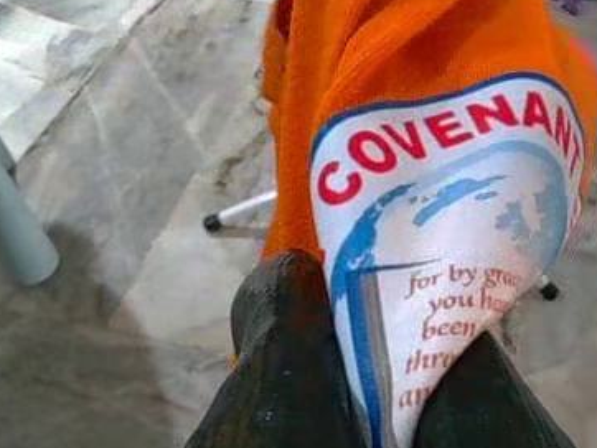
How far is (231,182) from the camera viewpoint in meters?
1.188

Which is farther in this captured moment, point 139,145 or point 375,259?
point 139,145

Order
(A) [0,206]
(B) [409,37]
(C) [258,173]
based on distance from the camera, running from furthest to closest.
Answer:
1. (C) [258,173]
2. (A) [0,206]
3. (B) [409,37]

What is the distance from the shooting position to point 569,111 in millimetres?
83

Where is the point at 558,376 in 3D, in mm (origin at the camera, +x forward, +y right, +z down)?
(1005, 395, 233)

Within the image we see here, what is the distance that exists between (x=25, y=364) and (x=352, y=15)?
96.4 cm

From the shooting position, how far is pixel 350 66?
3.46 inches

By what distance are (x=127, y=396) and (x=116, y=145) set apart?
0.486 m

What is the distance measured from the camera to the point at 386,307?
0.214 ft

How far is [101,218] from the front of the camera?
111.3 cm

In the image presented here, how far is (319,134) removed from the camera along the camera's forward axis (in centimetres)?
8.0

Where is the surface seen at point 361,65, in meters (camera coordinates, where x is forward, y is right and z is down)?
(0.086, 0.008, -0.020)

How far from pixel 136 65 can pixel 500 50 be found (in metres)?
1.347

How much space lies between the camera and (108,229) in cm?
110.0

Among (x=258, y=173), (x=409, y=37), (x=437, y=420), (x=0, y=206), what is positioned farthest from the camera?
(x=258, y=173)

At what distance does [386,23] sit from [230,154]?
115.2 cm

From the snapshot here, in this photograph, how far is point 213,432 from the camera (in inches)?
2.33

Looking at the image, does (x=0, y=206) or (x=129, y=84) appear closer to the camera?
(x=0, y=206)

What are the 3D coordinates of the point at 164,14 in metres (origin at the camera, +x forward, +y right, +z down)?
(1.468, -0.287, -0.446)

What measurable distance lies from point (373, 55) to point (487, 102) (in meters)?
0.017

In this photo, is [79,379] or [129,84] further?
[129,84]

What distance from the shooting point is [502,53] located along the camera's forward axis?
8.8cm

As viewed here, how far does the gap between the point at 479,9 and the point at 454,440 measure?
62 millimetres
